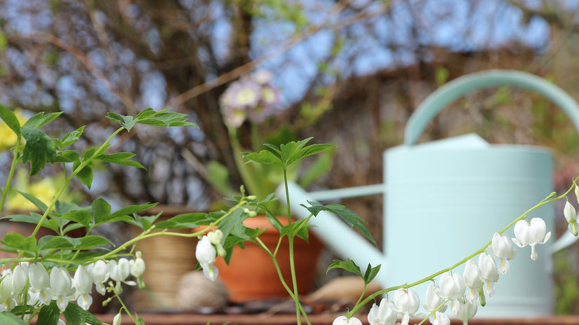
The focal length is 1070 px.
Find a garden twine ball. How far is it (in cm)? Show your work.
Pixel: (200, 292)
Edges: (177, 289), (227, 295)
Apparent span = √((227 - 177)² + (295 - 289)²) = 50 px
Actual span ≈ 5.9 cm
Distance = focal length · actual span / apparent span = 1070 · 5.9 / 50 = 126.3 cm
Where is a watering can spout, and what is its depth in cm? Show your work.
Pixel: (336, 225)
Edges: (281, 183), (387, 284)
Apparent span = √((387 - 281)² + (284 - 183)²) = 146 px
Actual span ≈ 17.3 cm
Distance = focal length · actual span / apparent span = 1070 · 17.3 / 146 = 126.8 cm
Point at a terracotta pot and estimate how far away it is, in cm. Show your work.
Pixel: (262, 269)
Edges: (221, 277), (321, 251)
Apparent span = √((321 - 221)² + (277 - 251)²) = 103 px
Actual span ≈ 13.1 cm
Distance = focal length · actual span / apparent span = 1070 · 13.1 / 103 = 136.1 cm
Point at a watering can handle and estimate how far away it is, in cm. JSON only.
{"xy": [530, 85], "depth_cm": 128.6}
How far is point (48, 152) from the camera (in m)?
0.796
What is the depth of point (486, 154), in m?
1.187
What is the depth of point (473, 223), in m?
1.172
